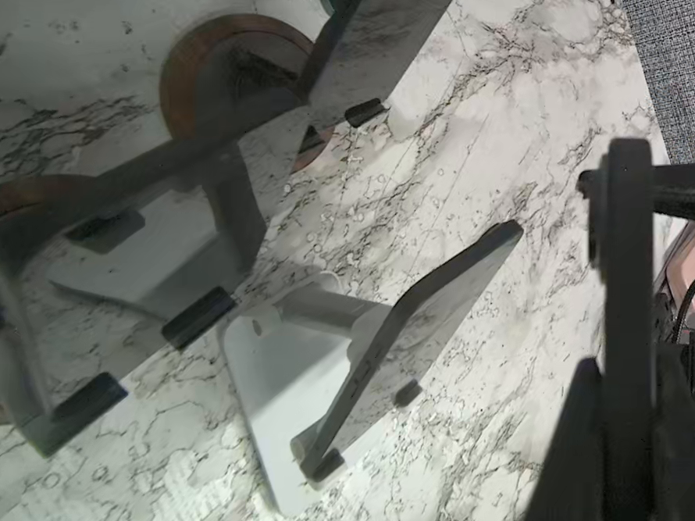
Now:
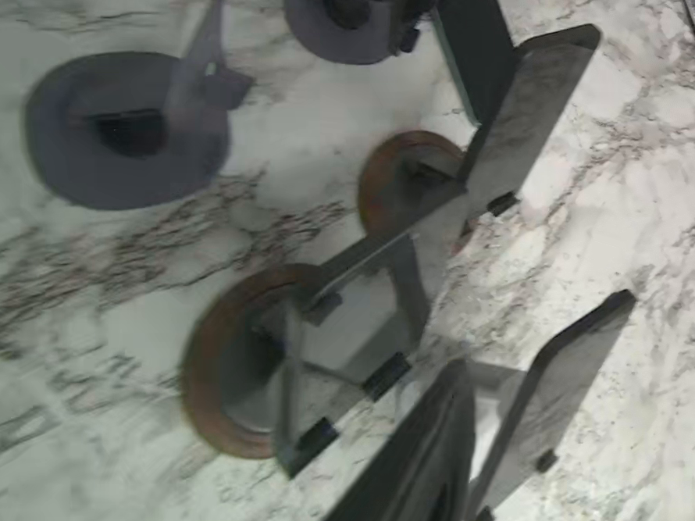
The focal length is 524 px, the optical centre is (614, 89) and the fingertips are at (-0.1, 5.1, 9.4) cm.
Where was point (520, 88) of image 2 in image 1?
out of view
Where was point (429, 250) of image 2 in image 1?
[267, 161]
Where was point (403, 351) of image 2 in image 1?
[225, 285]
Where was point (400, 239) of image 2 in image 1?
[225, 147]
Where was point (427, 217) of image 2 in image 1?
[265, 122]
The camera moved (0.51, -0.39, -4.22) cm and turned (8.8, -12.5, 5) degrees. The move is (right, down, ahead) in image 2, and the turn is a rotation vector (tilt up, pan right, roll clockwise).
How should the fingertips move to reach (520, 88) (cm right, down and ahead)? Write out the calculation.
Match in image 1: out of view, so can't triangulate
Depth by eye: about 27.1 cm
Right of the camera = (x - centre x) * depth / focal length = (520 - 614) * 27.1 / 524 = -4.9 cm
Down from the camera = (y - centre y) * depth / focal length = (88 - 89) * 27.1 / 524 = -0.1 cm
Offset = (right, down, depth) - fingertips = (-4.9, -0.1, 27.1) - (-0.1, 5.1, 9.4) = (-4.8, -5.2, 17.7) cm
Would the fingertips close on that exact spot? no
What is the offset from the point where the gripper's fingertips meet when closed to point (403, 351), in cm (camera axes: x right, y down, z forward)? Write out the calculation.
Match in image 1: (225, 285)
Lens distortion: small, but non-square pixels can throw off triangulation
Depth by eye: about 29.0 cm
Right of the camera: about -11.8 cm
Down from the camera: about 13.6 cm
Offset = (right, down, depth) - fingertips = (-11.8, 13.6, 29.0) - (-0.1, 5.1, 9.4) = (-11.7, 8.5, 19.6) cm
Would the fingertips close on that exact spot? no
